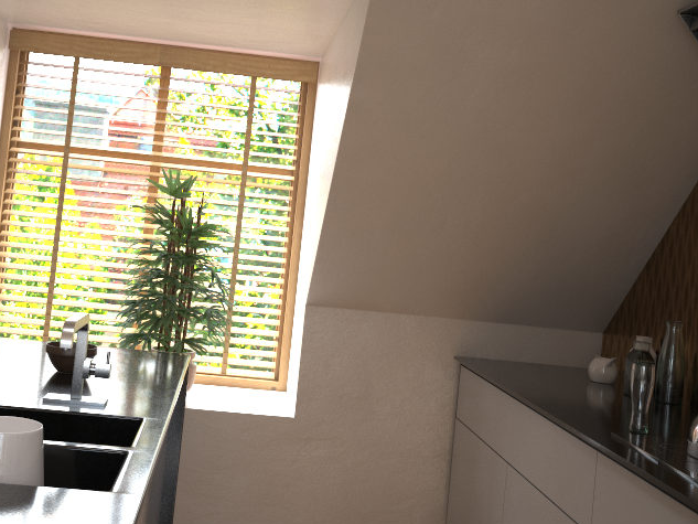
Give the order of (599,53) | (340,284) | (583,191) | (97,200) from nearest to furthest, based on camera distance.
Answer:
(599,53) → (583,191) → (340,284) → (97,200)

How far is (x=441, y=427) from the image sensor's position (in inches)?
163

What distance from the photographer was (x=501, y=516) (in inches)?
132

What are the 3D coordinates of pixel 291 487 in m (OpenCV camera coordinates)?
(-0.24, 0.91, 4.07)

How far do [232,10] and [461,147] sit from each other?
1061mm

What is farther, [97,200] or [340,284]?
[97,200]

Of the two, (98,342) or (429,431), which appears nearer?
(429,431)

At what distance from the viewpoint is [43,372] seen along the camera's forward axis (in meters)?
2.73

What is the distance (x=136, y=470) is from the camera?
1.82 meters

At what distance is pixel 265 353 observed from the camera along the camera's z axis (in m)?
4.60

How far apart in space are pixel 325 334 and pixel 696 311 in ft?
4.73

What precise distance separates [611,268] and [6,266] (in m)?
2.65

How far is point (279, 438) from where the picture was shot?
406 centimetres

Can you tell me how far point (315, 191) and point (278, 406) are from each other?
3.11ft

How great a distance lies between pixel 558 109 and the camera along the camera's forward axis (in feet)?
10.4

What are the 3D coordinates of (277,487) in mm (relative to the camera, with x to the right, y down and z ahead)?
(-295, 912, 4064)

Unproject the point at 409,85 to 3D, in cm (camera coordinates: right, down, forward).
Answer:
(19, -56, 309)

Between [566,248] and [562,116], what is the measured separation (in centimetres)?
70

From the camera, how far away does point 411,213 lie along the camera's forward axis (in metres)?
3.59

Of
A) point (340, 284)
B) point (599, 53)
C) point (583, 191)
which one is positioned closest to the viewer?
point (599, 53)

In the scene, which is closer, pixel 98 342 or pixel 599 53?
pixel 599 53

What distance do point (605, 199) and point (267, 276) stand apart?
178cm

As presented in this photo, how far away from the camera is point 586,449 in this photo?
8.73 feet
